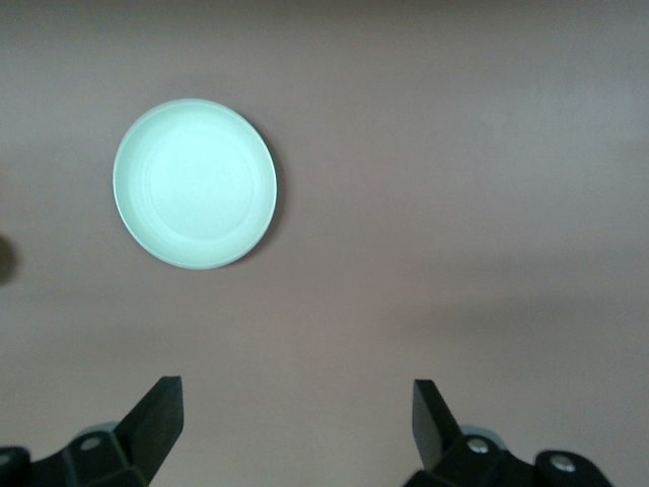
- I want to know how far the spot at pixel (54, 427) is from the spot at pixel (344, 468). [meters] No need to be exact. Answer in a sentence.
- The spot at pixel (54, 427) and the spot at pixel (344, 468) sit about 0.47 m from each other.
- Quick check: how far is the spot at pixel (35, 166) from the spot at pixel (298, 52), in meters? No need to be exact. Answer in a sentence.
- The distance of the spot at pixel (35, 166) from the spot at pixel (298, 52) is about 0.41 m.
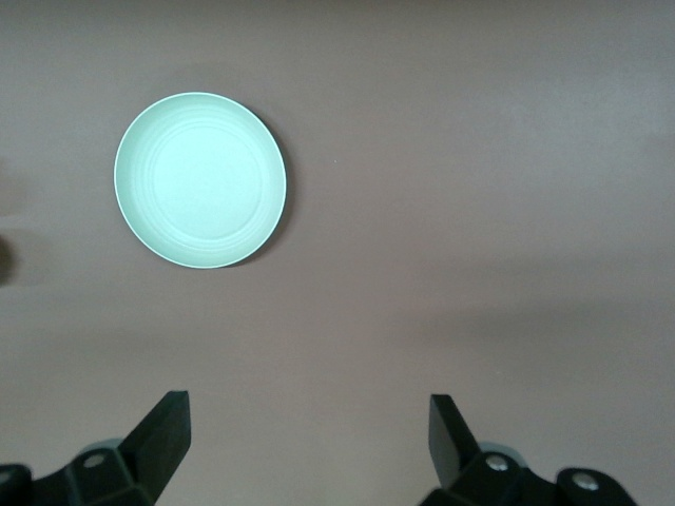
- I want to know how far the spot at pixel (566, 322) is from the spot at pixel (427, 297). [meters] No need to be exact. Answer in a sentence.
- The spot at pixel (566, 322) and the spot at pixel (427, 297) sit about 0.20 m from each other.
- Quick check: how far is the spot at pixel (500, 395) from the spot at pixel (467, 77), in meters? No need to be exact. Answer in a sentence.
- The distance of the spot at pixel (500, 395) from the spot at pixel (467, 77) is about 0.44 m.
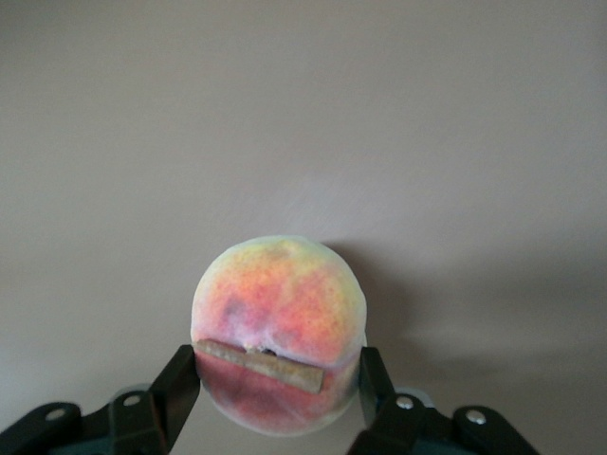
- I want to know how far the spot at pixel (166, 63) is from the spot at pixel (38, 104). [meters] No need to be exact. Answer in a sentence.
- The spot at pixel (166, 63) and the spot at pixel (38, 104) sit about 0.12 m from each other.
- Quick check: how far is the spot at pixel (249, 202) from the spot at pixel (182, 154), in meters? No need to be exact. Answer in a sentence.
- The distance of the spot at pixel (249, 202) from the spot at pixel (182, 154) is about 0.06 m.
